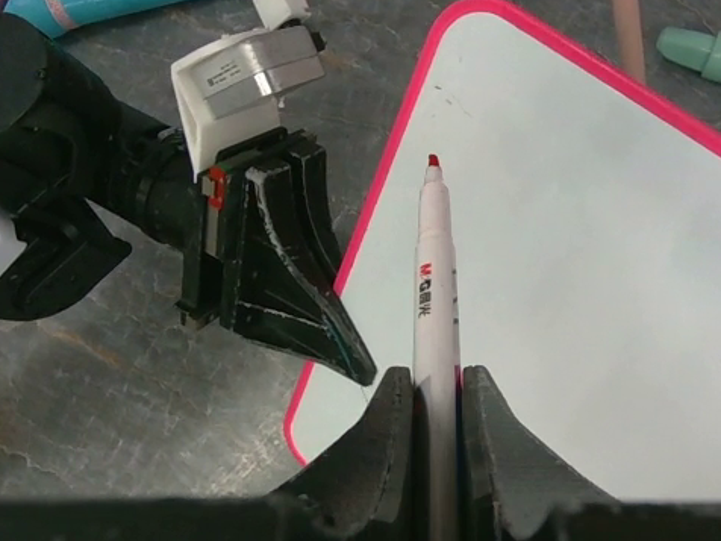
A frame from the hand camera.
**What is the distance between the camera and the spot at pixel <679, 406>? In inches, please.**
about 10.1 in

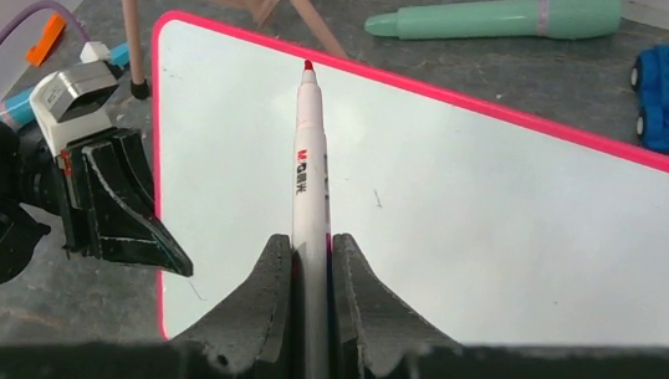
**What is the distance between the camera and the spot at pixel <490, 164>? In inches, please.**
about 10.0 in

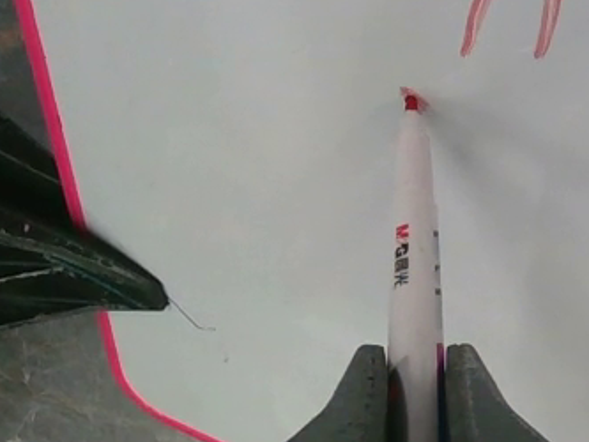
**What is the distance between the camera and the spot at pixel <503, 198>? In inches, please.**
about 7.4 in

